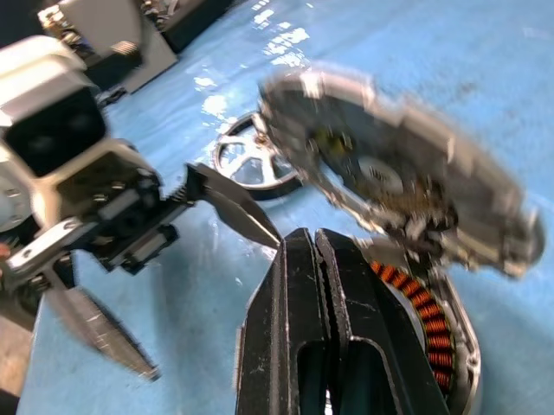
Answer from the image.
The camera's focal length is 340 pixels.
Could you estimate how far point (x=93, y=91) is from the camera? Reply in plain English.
13.9 centimeters from the camera.

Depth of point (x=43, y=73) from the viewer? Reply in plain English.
The camera is 13.1 centimeters from point (x=43, y=73).

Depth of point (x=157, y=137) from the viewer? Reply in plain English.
Estimated at 45.3 centimeters.

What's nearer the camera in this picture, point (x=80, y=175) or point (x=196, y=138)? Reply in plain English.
Point (x=80, y=175).

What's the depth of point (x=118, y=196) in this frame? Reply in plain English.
Looks like 16.5 centimeters.

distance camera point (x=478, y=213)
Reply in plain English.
Close to 8.1 centimeters.

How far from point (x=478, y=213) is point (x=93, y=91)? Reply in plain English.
roughly 14.4 centimeters

